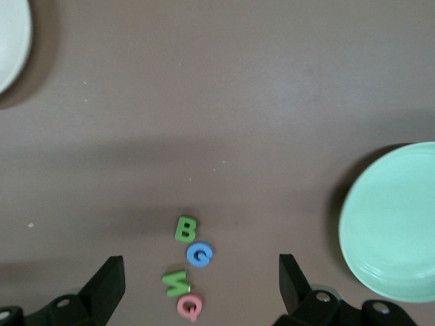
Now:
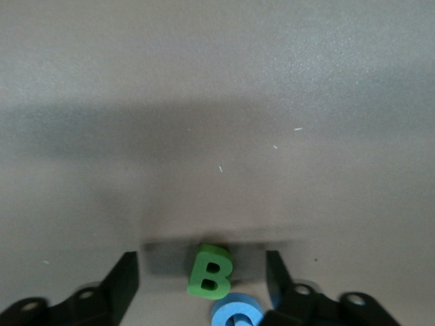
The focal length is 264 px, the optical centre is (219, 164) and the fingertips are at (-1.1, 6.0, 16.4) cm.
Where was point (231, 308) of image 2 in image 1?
[195, 247]
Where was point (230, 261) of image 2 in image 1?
[195, 221]
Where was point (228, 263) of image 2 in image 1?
[194, 222]
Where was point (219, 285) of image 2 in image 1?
[190, 234]
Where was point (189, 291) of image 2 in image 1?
[176, 238]
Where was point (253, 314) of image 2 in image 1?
[206, 250]
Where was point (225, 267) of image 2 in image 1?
[192, 225]
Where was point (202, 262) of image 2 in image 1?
[181, 222]
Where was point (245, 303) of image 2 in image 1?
[202, 243]
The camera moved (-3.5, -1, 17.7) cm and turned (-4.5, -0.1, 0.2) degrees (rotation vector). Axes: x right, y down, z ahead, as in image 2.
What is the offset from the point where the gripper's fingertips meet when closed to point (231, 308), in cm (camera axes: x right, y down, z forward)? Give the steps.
In image 1: (195, 247)
Lens distortion: small
With the camera's turn undone = (195, 247) rotated by (4.5, 0.1, -0.2) degrees = (196, 225)
Shift in y = 225 − 308 = -83 px
Pixels from centre = 225 − 164 = 61 px
Depth = (focal length × move down − pixels from centre × move ahead) ÷ shift = (264 × (-1) − 61 × 17.7) ÷ (-83) = (-264 − 1079.7) ÷ (-83) = -1343.7 ÷ (-83) = 16.2 cm
Right of the camera = (x − centre x) × depth ÷ focal length = (231 − 219) × 16.2 ÷ 264 = 0.7 cm
Down from the camera = (y − centre y) × depth ÷ focal length = (308 − 164) × 16.2 ÷ 264 = 8.8 cm
Offset = (right, down, depth) − fingertips = (0.7, 8.8, 16.2) − (-1.1, 6.0, 16.4) = (1.8, 2.8, -0.2) cm
Between the fingers? no
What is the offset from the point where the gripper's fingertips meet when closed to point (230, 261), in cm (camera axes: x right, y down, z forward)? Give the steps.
In image 1: (195, 221)
Lens distortion: small
With the camera's turn undone = (195, 221) rotated by (4.5, 0.1, -0.2) degrees = (196, 200)
Shift in y = 200 − 261 = -61 px
Pixels from centre = 200 − 164 = 36 px
Depth = (focal length × move down − pixels from centre × move ahead) ÷ shift = (264 × (-1) − 36 × 17.7) ÷ (-61) = (-264 − 637.2) ÷ (-61) = -901.2 ÷ (-61) = 14.8 cm
Right of the camera = (x − centre x) × depth ÷ focal length = (230 − 219) × 14.8 ÷ 264 = 0.6 cm
Down from the camera = (y − centre y) × depth ÷ focal length = (261 − 164) × 14.8 ÷ 264 = 5.4 cm
Offset = (right, down, depth) − fingertips = (0.6, 5.4, 14.8) − (-1.1, 6.0, 16.4) = (1.7, -0.6, -1.6) cm
Between the fingers? yes
